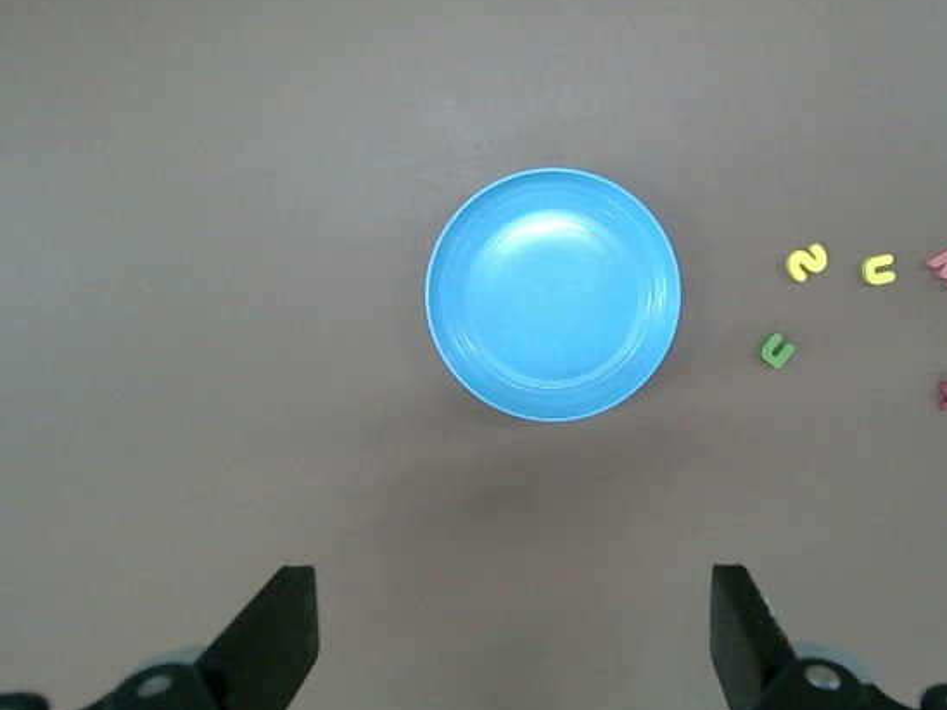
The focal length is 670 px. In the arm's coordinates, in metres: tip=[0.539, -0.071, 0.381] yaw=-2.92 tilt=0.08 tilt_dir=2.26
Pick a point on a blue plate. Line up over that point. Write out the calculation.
Blue plate: at (555, 275)
Spot straight below the gripper: (527, 328)
Offset right in the picture ≈ 0.024 m
Offset up in the picture ≈ 0.041 m
Picture right, in the arm's axes = (cos(yaw), sin(yaw)) = (cos(-2.92), sin(-2.92)) = (-0.976, -0.220)
Picture up, in the arm's axes = (-sin(yaw), cos(yaw)) = (0.220, -0.976)
Move = offset right × picture right + offset up × picture up = 0.024 × (-0.976, -0.220) + 0.041 × (0.220, -0.976) = (-0.014, -0.045) m
Target = tip + move = (0.539, -0.071) + (-0.014, -0.045) = (0.525, -0.116) m
Length of the move = √((-0.014)² + (-0.045)²) = 0.047 m
Lined up before moving (within 0.02 m)? 0.047 ≥ 0.02, so no
